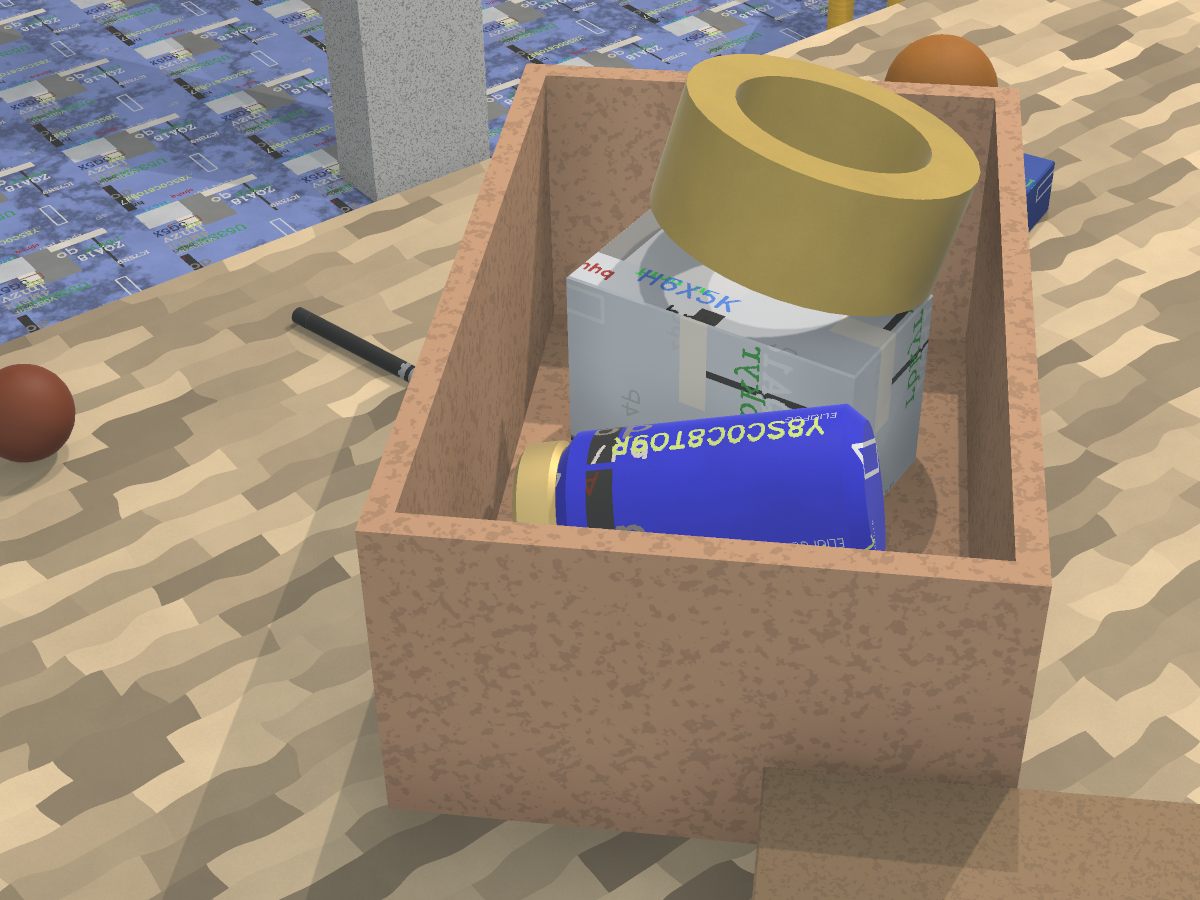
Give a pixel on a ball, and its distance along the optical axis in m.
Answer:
(33,413), 0.766 m

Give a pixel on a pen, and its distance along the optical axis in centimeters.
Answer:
(353, 343), 84.3 centimeters

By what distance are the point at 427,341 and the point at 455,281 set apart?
37mm

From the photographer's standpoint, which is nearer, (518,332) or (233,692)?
(233,692)

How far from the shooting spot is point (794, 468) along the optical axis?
0.624m

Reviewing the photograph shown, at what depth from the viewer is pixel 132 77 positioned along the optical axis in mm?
2593

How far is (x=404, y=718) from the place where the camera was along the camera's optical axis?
61.4cm

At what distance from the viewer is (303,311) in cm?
86.1

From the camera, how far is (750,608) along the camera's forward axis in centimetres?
56.5

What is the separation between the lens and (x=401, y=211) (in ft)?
3.092

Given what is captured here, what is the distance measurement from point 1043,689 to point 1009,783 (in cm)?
9.3

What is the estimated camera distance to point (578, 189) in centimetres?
82.4

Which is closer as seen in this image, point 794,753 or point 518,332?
point 794,753

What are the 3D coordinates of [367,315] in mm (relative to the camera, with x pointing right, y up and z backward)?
(-104, 60, -872)

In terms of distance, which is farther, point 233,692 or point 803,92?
point 803,92

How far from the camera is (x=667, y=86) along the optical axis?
0.789m

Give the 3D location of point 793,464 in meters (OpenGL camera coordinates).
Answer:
(0.062, -0.005, -0.624)

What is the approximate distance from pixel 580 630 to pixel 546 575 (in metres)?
0.023

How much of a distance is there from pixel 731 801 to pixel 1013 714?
0.315 ft
